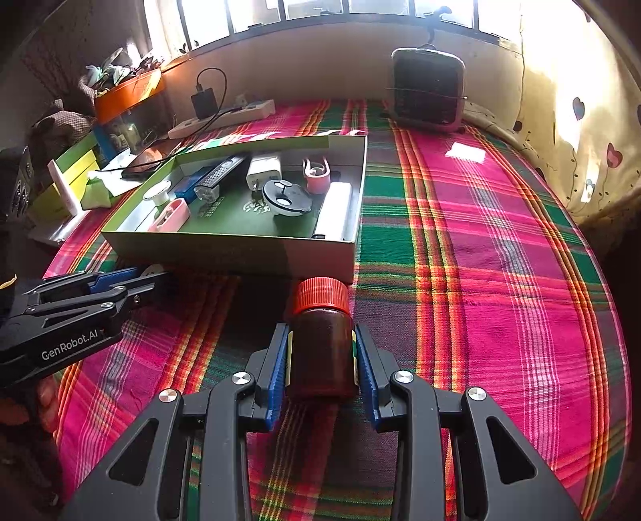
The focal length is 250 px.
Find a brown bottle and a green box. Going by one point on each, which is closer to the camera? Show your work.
Brown bottle: at (321, 364), depth ≈ 9.2 cm
Green box: at (234, 236), depth ≈ 13.6 cm
Comparison: 9.2 < 13.6
Closer: brown bottle
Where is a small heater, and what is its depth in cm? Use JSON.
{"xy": [426, 94], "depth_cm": 26.4}
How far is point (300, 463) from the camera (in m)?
0.09
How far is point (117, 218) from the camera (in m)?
0.19
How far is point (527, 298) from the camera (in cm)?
12.4
